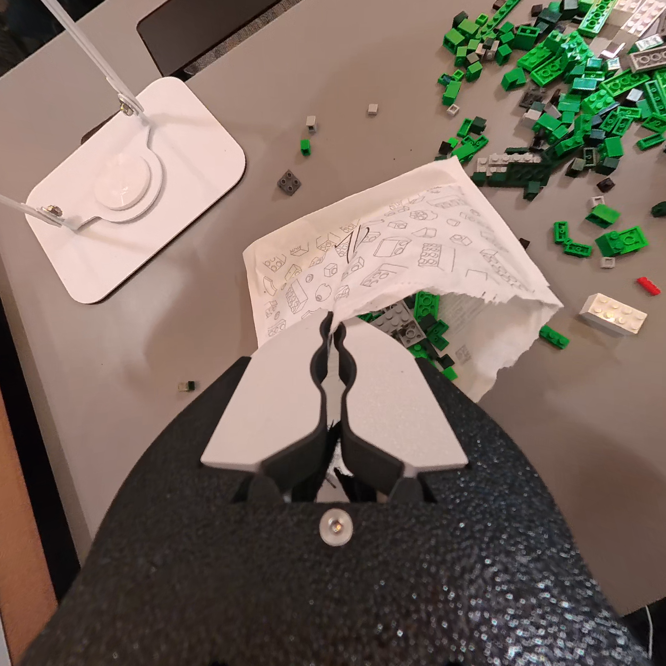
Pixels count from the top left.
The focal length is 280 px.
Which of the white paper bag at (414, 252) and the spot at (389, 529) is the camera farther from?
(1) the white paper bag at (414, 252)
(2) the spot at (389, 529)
(1)

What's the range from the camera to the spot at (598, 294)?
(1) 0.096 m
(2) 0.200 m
(2)

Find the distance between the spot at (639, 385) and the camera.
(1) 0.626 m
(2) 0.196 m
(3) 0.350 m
(2)

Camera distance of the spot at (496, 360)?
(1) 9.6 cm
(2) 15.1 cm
(2)

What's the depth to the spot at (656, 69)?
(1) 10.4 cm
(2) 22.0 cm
(2)

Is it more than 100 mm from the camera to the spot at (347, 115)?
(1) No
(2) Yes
(2)

